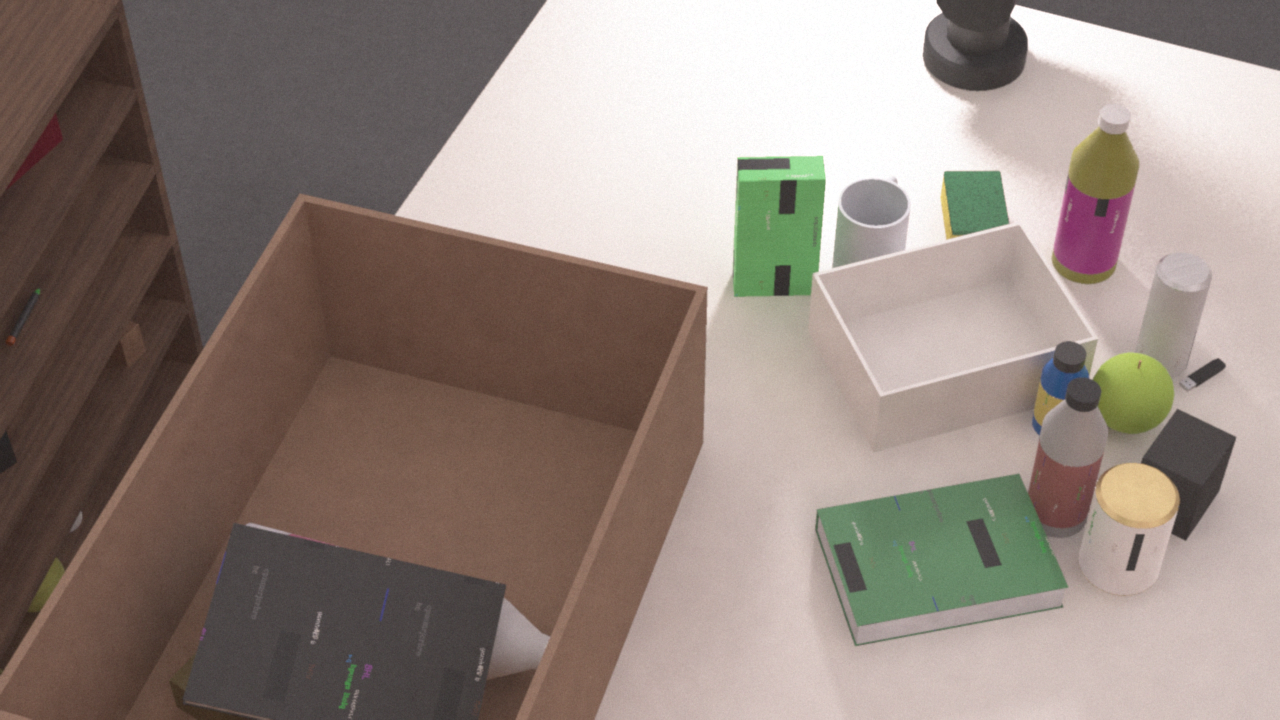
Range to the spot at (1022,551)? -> About 6.4 ft
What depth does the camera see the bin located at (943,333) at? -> About 7.1 ft
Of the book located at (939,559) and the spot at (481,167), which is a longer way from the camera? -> The spot at (481,167)
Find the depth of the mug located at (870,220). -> About 7.3 ft
